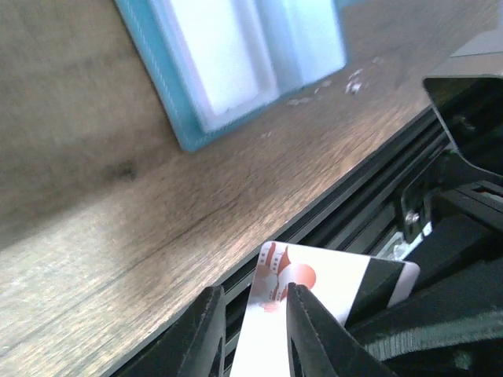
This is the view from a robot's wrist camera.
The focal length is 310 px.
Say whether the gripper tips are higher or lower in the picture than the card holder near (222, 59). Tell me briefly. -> In the picture, the gripper tips appear lower than the card holder near (222, 59).
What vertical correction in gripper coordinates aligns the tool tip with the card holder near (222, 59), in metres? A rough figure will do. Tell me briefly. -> Move the gripper 0.07 m up.
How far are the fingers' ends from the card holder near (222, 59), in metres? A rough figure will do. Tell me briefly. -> The gap is 0.13 m.
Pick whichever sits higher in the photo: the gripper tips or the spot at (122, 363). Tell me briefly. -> The gripper tips are higher in the photo.
